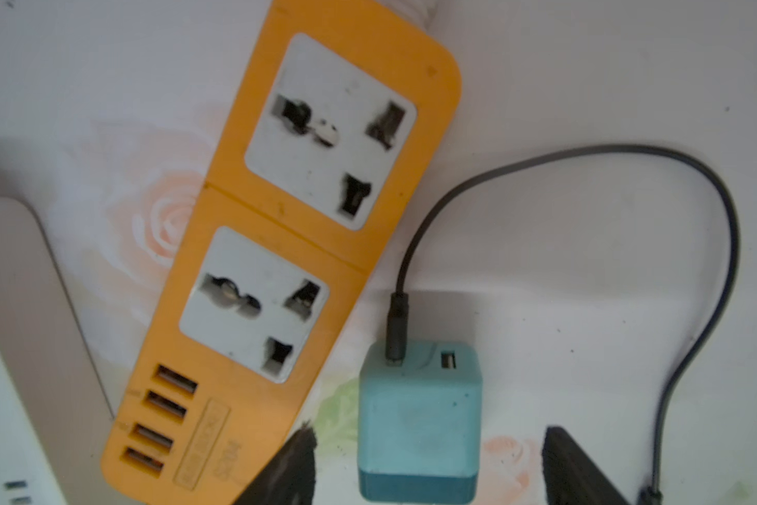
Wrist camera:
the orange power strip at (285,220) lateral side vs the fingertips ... left
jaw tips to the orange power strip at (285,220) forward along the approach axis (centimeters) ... 2.5
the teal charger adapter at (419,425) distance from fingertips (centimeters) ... 1.5
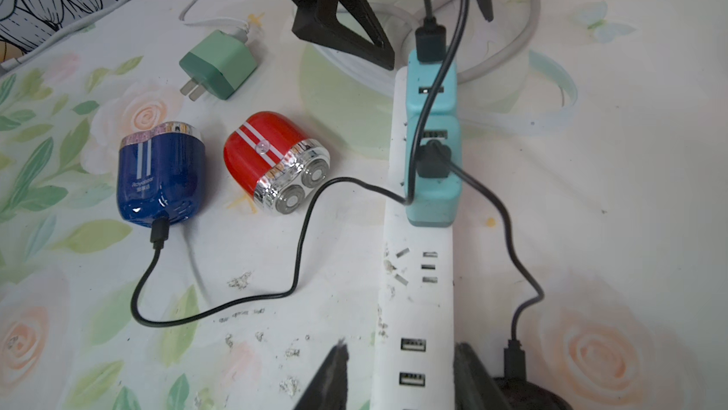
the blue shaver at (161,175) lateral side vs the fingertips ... left
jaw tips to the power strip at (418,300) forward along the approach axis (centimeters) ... 4.9
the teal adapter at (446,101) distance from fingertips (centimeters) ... 10.3
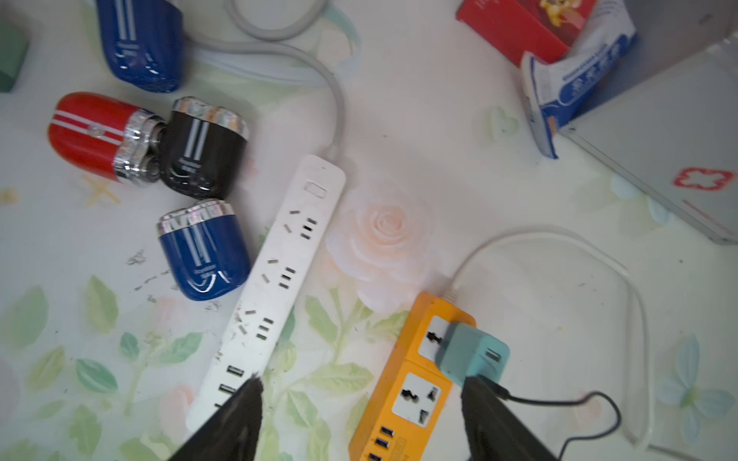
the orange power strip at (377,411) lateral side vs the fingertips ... right
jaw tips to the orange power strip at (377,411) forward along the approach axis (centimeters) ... 7.5
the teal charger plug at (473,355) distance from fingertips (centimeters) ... 11.5
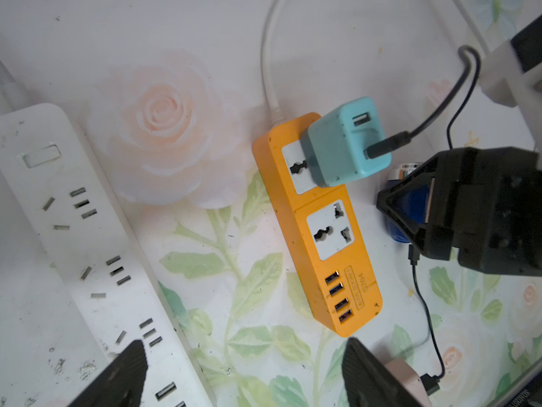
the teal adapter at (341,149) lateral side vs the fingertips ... right
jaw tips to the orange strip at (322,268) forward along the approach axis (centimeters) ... 8.6
